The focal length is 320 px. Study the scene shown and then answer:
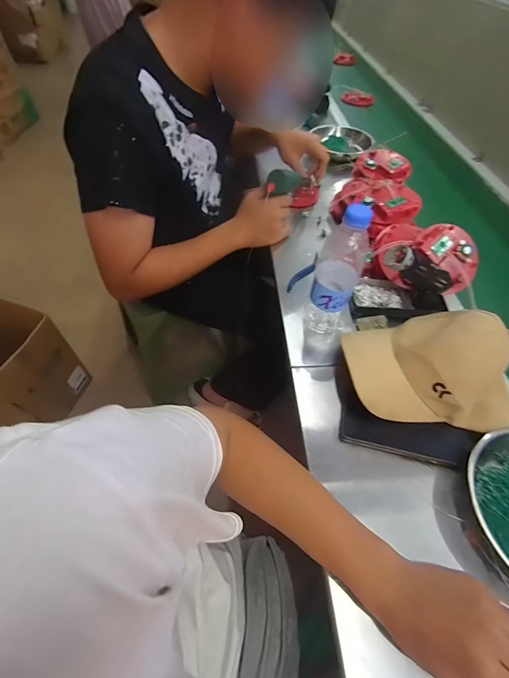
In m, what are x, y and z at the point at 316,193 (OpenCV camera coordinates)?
(0.151, -0.357, 0.775)

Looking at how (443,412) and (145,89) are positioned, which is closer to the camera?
(443,412)

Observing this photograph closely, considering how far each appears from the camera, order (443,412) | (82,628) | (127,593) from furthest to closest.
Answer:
(443,412) → (127,593) → (82,628)

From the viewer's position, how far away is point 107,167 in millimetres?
485

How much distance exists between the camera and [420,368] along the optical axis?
1.408ft

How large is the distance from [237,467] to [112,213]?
45.2 cm

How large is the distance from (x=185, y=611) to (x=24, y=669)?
12.20 inches

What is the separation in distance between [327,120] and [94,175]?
908 mm

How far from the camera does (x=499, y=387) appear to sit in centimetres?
40.5

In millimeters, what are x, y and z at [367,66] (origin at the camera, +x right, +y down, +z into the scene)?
(462, -1115, 1293)

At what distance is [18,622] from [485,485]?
1.532 feet

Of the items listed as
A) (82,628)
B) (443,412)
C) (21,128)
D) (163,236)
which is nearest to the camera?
(82,628)

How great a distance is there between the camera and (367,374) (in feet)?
1.407

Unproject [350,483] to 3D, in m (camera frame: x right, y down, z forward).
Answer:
(0.136, 0.205, 0.447)

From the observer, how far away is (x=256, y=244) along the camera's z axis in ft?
2.093

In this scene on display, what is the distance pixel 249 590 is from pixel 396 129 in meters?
1.281

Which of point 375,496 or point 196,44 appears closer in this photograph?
point 375,496

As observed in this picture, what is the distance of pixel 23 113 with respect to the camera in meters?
2.069

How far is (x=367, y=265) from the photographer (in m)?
0.589

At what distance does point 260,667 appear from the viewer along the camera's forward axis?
388 mm

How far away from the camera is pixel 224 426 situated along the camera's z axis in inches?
14.71

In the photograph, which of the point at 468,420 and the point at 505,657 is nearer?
the point at 505,657

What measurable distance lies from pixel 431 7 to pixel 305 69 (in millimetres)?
928
